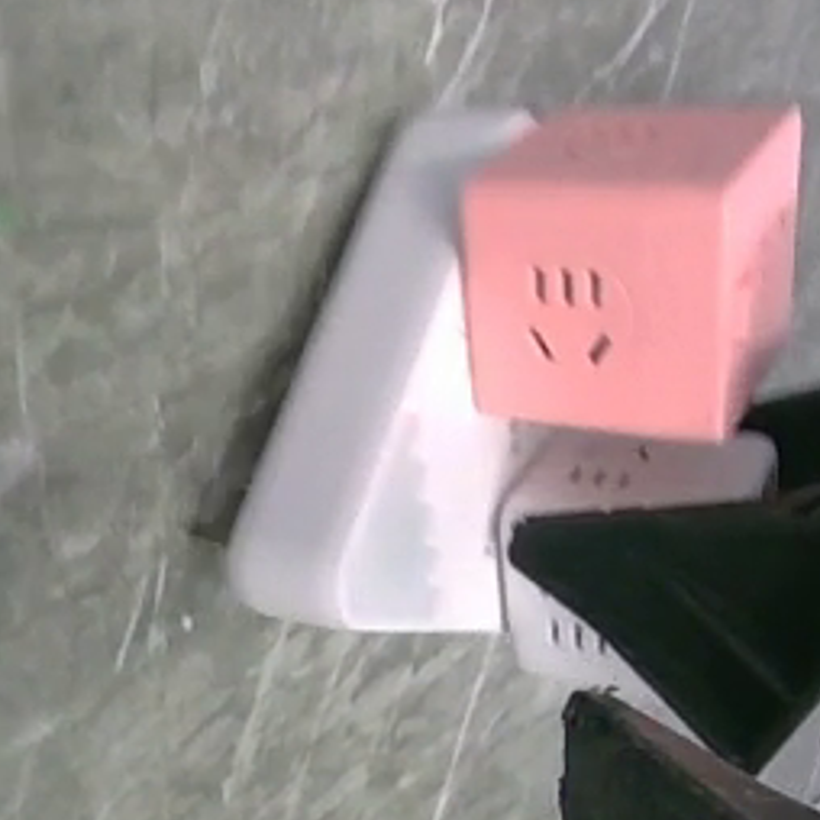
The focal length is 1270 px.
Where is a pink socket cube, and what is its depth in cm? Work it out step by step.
Pixel: (627, 234)
Endpoints: (463, 274), (792, 274)
Apparent span = 792 - 463 = 329 px
Real span: about 7.2 cm
Distance from the camera = focal length * real span / apparent span = 1270 * 7.2 / 329 = 27.8 cm
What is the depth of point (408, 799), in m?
0.411
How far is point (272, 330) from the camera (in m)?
0.308
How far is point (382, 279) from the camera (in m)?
0.296
